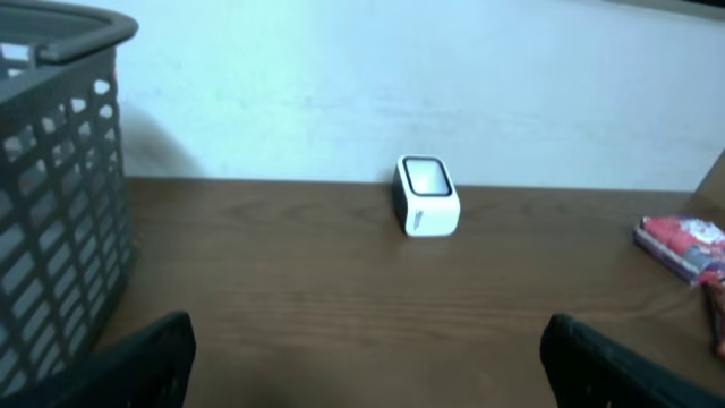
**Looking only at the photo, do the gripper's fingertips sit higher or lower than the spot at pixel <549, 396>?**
higher

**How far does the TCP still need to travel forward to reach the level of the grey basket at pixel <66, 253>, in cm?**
around 15.7 cm

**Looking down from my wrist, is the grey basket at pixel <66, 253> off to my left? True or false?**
true

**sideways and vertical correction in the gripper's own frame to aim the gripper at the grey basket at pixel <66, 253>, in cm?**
22.4 cm to the left / 8.0 cm down

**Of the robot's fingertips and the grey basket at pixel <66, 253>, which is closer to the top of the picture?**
the grey basket at pixel <66, 253>

